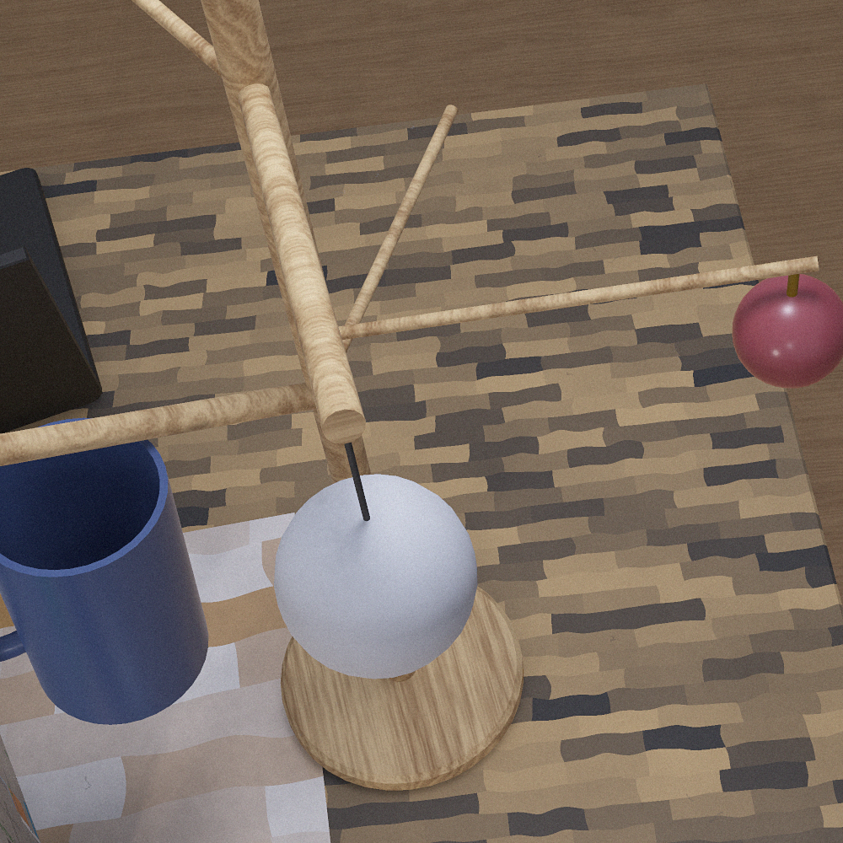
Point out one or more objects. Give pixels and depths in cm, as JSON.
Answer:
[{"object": "ball", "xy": [789, 332], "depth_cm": 56.1}]

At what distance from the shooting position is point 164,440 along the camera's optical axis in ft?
3.090

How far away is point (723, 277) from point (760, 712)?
0.311 m

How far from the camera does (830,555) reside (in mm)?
1574

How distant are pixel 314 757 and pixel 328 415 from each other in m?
0.461

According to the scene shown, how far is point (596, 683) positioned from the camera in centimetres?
81.0

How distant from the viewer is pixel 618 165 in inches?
41.00

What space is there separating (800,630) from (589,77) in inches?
53.61

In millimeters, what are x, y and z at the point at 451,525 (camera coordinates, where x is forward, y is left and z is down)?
(424, -8, 28)

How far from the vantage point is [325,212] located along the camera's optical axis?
1.046 metres

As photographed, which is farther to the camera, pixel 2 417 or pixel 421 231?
pixel 421 231

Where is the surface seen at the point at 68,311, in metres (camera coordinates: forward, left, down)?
(1.000, 0.226, -0.070)

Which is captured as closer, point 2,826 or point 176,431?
point 176,431

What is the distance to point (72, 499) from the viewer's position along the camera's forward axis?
0.632 m

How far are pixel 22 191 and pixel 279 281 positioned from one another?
55.9 cm

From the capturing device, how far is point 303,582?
1.362ft

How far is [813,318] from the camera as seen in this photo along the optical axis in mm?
561

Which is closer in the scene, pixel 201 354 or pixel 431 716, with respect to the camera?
pixel 431 716
